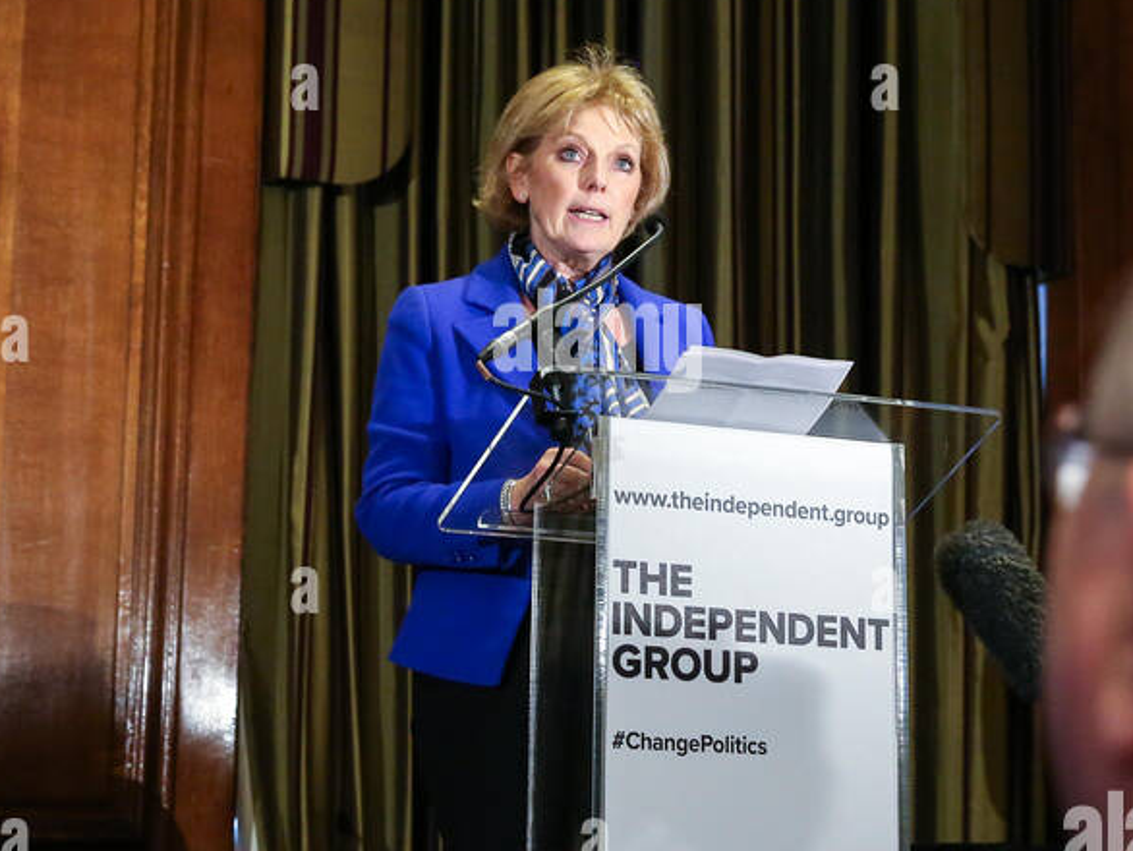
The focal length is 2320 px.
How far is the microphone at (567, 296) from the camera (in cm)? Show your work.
Edges: (483, 376), (663, 223)
Physical size parallel to the image plane ≈ 32.2 cm
Apparent size = √((663 - 483)² + (376 - 223)²) = 236 px
Depth = focal length · physical size / apparent size = 2320 · 32.2 / 236 = 316.5 cm
